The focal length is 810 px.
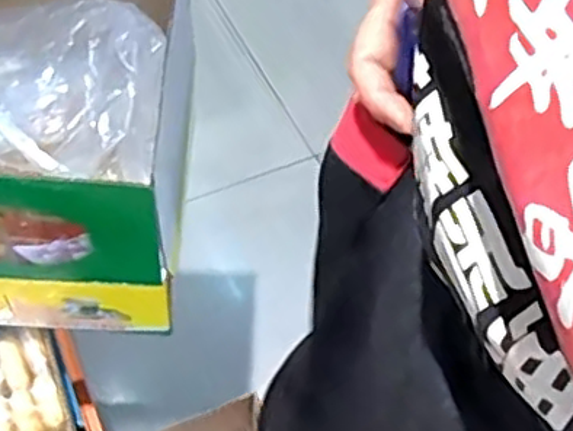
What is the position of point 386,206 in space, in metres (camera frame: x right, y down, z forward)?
(0.051, -0.005, 0.428)

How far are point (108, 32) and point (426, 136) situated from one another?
50.7 cm

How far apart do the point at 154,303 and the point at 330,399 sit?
1.007 ft

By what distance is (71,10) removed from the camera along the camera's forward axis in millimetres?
719

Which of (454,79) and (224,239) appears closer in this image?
(454,79)

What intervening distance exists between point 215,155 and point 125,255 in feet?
2.578

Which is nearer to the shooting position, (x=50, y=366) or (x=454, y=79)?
(x=454, y=79)

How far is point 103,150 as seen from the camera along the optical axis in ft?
2.291

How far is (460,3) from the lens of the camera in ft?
0.807

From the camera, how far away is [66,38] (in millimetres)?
703

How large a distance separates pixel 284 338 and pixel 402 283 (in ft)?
3.414

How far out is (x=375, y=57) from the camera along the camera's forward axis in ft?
1.347

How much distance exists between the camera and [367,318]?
1.444 feet

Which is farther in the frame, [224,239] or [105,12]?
[224,239]

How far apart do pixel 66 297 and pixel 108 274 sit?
8.5 cm

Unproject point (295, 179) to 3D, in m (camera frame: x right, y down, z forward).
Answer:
(0.015, -0.066, 1.522)

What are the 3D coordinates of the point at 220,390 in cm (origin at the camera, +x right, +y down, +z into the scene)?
(-11.2, 29.5, 134.7)

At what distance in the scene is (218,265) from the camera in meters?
1.394

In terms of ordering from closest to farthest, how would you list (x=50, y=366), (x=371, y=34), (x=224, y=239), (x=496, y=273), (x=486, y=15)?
(x=486, y=15) < (x=496, y=273) < (x=371, y=34) < (x=50, y=366) < (x=224, y=239)

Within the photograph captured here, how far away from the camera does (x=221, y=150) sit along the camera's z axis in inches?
57.38

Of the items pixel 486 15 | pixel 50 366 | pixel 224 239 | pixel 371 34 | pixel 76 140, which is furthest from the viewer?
pixel 224 239

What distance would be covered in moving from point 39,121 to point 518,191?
579mm

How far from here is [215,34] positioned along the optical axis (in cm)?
144.6
